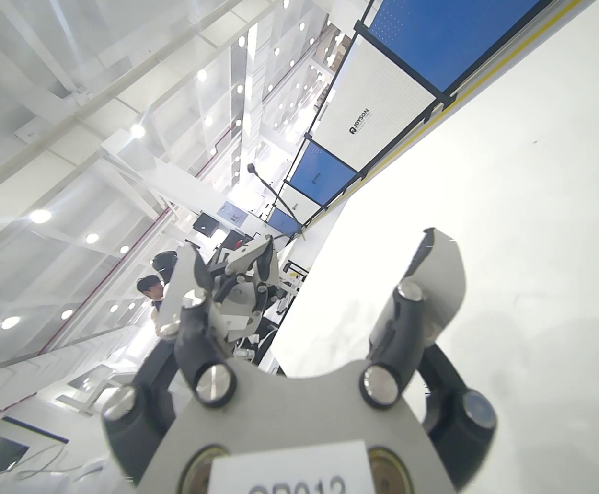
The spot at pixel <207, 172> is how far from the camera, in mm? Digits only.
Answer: 7475
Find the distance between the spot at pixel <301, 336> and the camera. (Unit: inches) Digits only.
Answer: 19
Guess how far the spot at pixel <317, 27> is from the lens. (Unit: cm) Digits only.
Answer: 728
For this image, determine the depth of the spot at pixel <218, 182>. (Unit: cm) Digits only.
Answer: 762
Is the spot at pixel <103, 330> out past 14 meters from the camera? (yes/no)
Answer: No
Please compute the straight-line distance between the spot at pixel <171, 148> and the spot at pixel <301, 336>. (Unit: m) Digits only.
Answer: 7.88
